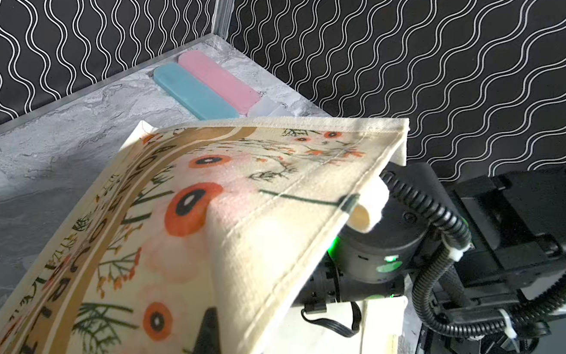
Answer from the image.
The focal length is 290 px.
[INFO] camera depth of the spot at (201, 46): 28 in
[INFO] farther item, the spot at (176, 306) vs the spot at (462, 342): the spot at (462, 342)
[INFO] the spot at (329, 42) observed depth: 28 in
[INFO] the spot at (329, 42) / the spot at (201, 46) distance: 13 in
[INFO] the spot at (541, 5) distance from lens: 20 in
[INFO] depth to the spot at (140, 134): 12 in
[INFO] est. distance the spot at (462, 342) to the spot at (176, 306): 20 in
